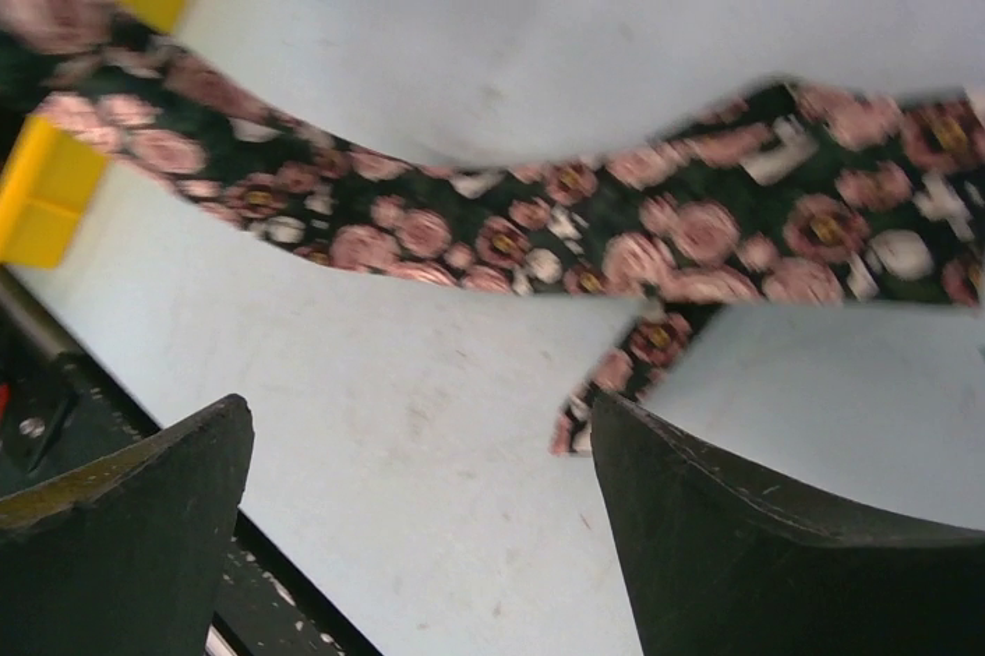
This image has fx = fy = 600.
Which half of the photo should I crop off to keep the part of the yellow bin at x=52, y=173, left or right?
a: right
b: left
a: right

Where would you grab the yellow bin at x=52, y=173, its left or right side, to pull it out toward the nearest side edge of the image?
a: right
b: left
b: left

